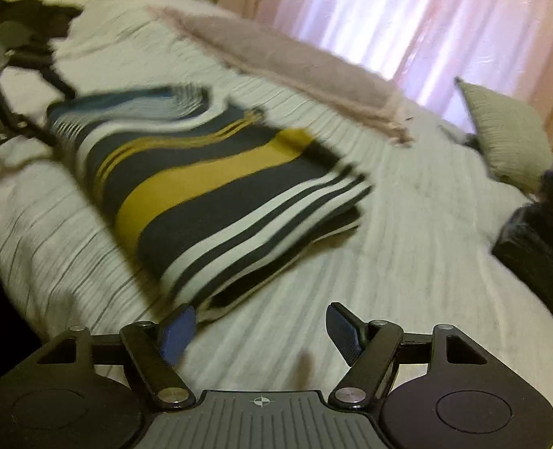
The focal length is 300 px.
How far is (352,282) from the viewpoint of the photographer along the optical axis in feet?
0.970

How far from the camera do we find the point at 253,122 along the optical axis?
1.044 ft

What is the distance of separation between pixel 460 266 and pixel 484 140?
24.00 inches

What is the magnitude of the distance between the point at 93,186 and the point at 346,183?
227 millimetres

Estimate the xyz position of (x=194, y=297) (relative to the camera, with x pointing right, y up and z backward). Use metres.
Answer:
(-0.045, -0.040, -0.159)

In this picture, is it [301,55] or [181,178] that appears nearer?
[181,178]

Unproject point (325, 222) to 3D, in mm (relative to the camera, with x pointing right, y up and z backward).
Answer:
(42, 2, -255)

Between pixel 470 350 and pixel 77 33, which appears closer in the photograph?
pixel 470 350

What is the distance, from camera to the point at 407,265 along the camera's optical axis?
1.135 ft

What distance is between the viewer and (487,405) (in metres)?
0.044

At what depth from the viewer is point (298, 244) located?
0.760ft

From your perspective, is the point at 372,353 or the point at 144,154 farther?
the point at 144,154

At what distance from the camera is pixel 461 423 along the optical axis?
42 mm

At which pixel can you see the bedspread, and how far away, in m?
(404, 280), 0.325 m

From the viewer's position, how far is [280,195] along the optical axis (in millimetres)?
240

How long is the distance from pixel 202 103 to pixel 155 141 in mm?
125

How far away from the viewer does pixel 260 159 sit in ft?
0.877

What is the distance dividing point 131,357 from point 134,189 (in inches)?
5.63
